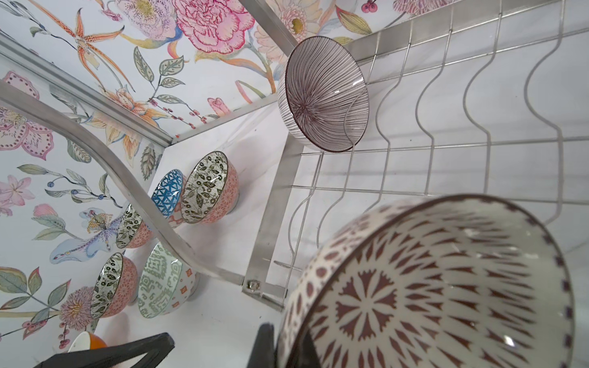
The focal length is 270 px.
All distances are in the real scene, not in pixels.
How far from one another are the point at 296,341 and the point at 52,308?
78.4cm

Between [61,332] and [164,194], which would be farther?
[61,332]

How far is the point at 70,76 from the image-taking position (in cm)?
61.9

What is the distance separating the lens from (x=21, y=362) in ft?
1.760

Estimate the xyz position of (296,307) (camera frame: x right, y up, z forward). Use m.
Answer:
(0.000, -0.034, 0.079)

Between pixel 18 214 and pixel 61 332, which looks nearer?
pixel 18 214

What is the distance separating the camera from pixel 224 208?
0.399 meters

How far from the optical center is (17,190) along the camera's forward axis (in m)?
0.552

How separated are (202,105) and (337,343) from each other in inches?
24.32

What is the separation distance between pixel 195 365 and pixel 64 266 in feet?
1.562

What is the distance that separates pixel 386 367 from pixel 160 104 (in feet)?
2.336

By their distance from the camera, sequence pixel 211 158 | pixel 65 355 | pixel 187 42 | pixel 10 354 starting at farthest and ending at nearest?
pixel 10 354 → pixel 187 42 → pixel 211 158 → pixel 65 355

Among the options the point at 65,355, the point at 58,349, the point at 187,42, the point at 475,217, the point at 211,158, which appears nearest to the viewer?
the point at 475,217

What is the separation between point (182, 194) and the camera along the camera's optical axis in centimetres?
45.7

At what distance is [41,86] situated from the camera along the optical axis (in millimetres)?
596

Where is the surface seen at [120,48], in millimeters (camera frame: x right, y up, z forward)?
(-352, 255, 525)

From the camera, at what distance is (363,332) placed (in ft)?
0.427

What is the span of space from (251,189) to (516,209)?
36.9cm

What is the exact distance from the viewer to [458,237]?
11.7 cm

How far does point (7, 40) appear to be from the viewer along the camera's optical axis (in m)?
0.535

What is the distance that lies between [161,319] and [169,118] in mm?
480

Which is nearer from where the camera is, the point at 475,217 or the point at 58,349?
the point at 475,217

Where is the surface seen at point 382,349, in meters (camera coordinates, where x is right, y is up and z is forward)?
(0.041, -0.074, 0.131)
